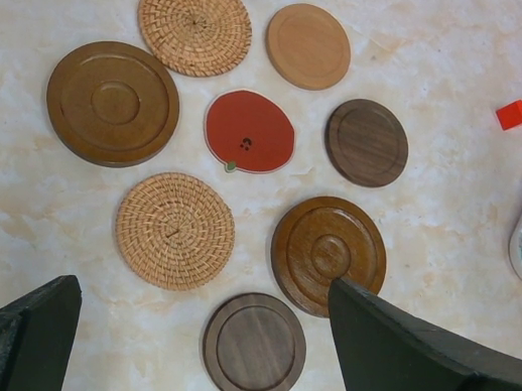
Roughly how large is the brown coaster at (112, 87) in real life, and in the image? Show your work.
True span ≈ 10.8 cm
Opposite edges: (49, 83), (176, 125)
Span in pixels = √((176 - 49)² + (125 - 83)²) = 134 px
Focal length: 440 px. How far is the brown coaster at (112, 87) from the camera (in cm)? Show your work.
Depth = focal length × true span / span in pixels = 440 × 10.8 / 134 = 35.5 cm
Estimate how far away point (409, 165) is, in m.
0.437
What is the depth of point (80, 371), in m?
0.330
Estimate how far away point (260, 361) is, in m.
0.360
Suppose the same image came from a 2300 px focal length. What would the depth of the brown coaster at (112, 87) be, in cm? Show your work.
Depth = focal length × true span / span in pixels = 2300 × 10.8 / 134 = 185.4 cm
